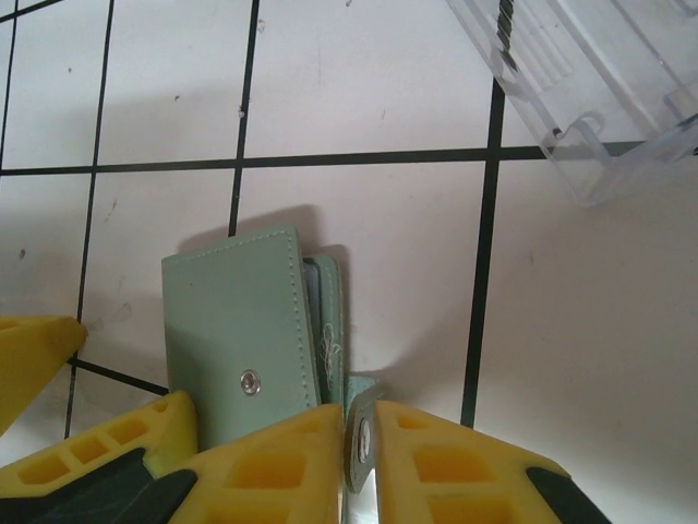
Which has the lower depth value, the spot at (251,16) or the spot at (82,463)?
spot at (82,463)
Along the viewing direction, how far away is the card holder at (241,329) (millimeters)? Number only.
149
Could you estimate how far the spot at (561,86) is from the camera (millimeters)? Number only.
119
Estimate the camera's range to the spot at (481,112). Measure in millimeters. Number only.
130
What is the distance between the camera and the spot at (49,132) (millimeters)? Number only.
244
